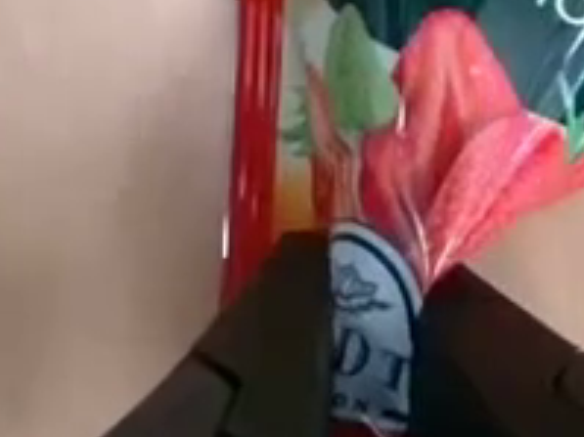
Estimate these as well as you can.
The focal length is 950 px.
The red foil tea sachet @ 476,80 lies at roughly 9 cm from the camera.
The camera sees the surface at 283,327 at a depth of 8 cm.
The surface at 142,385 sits 10 cm from the camera.
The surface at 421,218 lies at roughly 9 cm from the camera.
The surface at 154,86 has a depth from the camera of 10 cm.
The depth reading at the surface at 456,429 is 8 cm.
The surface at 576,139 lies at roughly 9 cm from the camera.
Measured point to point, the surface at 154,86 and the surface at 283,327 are 3 cm apart.
